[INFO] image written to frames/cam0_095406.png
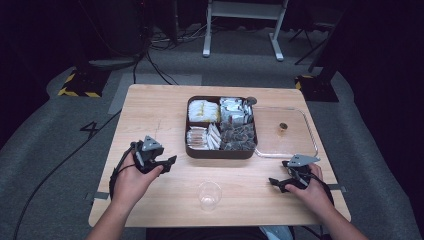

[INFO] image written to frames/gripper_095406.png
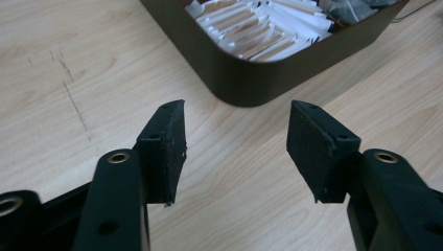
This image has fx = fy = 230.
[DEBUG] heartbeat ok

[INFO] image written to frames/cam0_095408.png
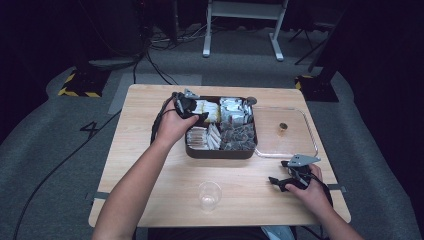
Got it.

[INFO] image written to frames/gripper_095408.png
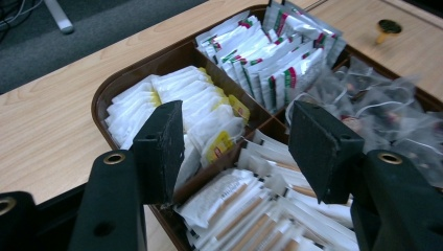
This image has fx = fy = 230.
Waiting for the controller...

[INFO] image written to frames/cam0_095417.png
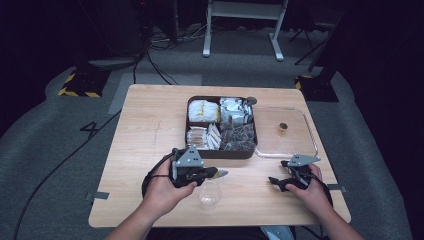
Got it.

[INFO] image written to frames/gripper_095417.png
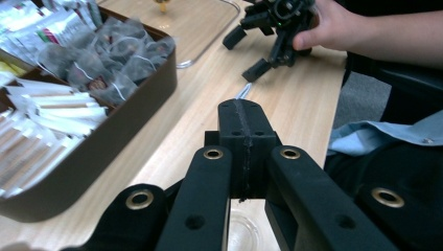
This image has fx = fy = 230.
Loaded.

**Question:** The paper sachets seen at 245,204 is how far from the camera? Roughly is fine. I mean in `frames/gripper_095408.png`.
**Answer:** 167 mm

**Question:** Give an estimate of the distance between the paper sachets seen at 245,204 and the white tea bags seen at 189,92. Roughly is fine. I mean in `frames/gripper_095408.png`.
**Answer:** 125 mm

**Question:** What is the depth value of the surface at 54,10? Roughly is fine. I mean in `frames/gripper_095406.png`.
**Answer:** 268 mm

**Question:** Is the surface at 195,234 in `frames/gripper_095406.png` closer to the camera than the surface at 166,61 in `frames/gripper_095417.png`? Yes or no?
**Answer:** yes

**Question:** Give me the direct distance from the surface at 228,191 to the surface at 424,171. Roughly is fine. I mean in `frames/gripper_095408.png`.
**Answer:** 152 mm

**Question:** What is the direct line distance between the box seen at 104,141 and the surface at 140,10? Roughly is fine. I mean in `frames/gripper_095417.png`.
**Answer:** 322 mm

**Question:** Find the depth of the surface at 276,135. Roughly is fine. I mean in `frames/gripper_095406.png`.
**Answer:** 212 mm

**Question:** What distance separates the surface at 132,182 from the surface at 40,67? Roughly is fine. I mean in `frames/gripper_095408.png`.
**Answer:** 1483 mm

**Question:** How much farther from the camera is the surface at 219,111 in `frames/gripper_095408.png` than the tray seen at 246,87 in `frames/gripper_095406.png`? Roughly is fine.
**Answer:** 36 mm

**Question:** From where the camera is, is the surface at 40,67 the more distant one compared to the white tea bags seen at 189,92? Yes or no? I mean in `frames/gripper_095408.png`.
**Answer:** yes

